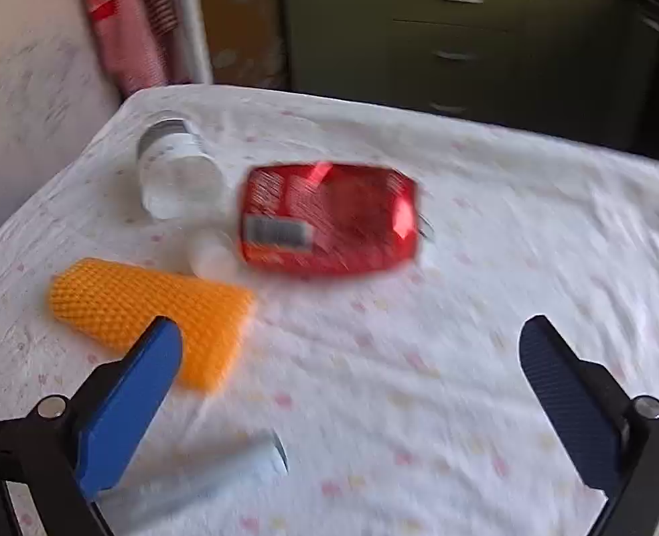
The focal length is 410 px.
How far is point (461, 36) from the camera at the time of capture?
1.211 meters

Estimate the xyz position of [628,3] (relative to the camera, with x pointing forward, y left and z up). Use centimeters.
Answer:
(89.7, -101.8, 85.2)

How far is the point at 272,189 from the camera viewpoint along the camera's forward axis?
0.247m

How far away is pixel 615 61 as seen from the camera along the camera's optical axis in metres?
1.058

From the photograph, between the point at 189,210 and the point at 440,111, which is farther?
the point at 440,111

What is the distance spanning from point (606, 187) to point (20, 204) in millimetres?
1149

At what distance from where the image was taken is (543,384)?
95 mm

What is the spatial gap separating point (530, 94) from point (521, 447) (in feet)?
4.781

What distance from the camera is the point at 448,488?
6.90 inches

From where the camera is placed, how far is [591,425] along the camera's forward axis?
71mm

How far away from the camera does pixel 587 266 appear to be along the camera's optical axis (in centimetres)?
25.4

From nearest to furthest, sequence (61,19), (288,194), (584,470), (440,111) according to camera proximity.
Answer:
(584,470) < (288,194) < (61,19) < (440,111)

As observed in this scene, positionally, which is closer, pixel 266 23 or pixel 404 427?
pixel 404 427

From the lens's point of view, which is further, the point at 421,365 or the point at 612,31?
the point at 612,31

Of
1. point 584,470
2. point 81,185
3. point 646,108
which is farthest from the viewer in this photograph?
point 646,108

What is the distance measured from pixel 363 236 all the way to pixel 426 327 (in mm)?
66

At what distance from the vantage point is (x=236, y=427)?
206 millimetres

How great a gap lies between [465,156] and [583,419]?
295 mm

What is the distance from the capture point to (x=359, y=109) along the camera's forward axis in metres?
0.374

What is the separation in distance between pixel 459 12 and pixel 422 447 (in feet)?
4.612

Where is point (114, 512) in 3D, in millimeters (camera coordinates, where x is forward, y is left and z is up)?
(170, 114, -135)

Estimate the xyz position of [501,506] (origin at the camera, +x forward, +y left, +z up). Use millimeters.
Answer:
(165, -81, -120)

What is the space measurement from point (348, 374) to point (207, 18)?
108.0 centimetres
